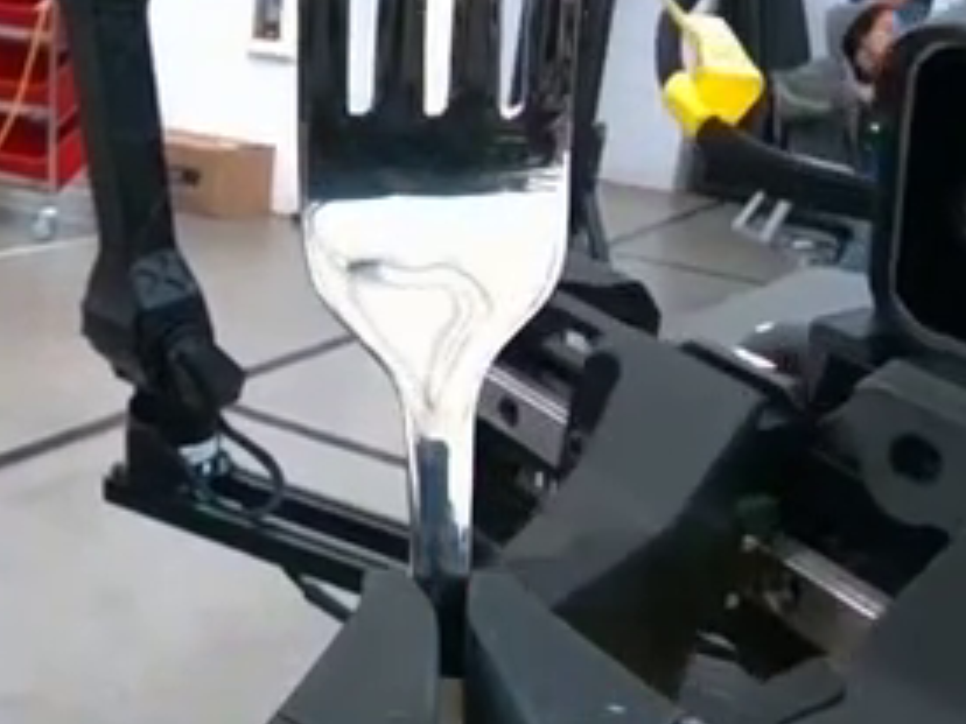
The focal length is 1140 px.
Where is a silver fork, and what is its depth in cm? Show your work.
Location: (435, 222)
Edges: (301, 182), (566, 202)
Size in pixels = √((566 - 301)² + (202 - 182)²) = 266 px
Real size ≈ 2.6 cm
Depth = focal length · real size / size in pixels = 1140 · 2.6 / 266 = 11.1 cm
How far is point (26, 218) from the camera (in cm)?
509.3
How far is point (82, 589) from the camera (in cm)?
226.3
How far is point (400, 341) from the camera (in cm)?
10.9
